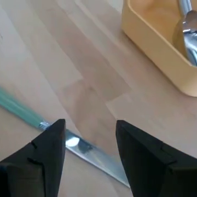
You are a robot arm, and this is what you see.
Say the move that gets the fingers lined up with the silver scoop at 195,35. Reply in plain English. It needs 15.7 centimetres right and 5.2 centimetres up.
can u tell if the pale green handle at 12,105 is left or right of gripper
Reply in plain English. Left for the pale green handle at 12,105.
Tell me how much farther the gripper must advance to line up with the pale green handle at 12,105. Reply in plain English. The pale green handle at 12,105 is 10.3 centimetres ahead.
